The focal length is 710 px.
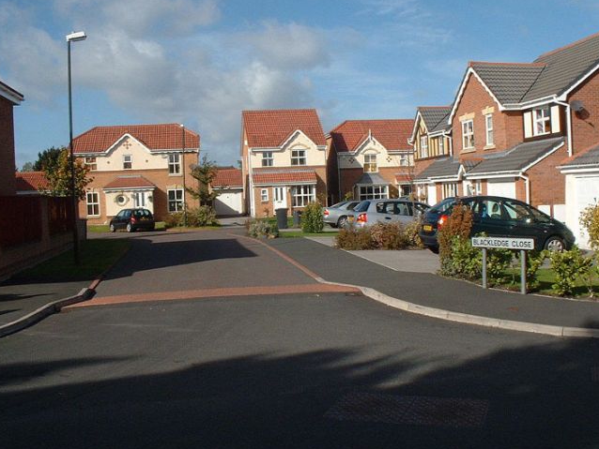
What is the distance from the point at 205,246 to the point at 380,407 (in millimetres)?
21733

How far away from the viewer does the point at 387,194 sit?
6149 cm

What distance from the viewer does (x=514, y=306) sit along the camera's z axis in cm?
1135

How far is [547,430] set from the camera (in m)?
5.65

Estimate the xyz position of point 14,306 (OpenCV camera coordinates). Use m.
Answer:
(-5.13, 1.47, 12.81)

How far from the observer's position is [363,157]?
62580mm

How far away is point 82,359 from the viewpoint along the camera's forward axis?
873cm

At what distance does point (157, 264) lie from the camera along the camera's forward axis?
20.9 m

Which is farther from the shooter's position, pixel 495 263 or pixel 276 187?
pixel 276 187

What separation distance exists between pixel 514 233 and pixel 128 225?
31822mm

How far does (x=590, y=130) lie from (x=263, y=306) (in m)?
19.7

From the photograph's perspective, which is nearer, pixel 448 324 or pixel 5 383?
pixel 5 383

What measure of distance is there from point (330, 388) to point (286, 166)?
52.4 metres

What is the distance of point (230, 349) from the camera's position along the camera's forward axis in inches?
358

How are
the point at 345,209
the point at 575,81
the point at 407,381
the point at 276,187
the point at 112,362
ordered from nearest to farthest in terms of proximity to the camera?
the point at 407,381, the point at 112,362, the point at 575,81, the point at 345,209, the point at 276,187

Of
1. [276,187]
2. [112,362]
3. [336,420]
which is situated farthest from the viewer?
[276,187]

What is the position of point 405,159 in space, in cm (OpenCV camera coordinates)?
(913, -560, 6163)

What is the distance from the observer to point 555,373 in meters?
7.53

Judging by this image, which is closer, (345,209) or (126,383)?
(126,383)

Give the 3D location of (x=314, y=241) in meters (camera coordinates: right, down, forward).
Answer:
(0.57, 0.66, 27.93)

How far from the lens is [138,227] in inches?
1793

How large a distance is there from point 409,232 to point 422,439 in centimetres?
1782

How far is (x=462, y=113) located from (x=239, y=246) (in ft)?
49.9
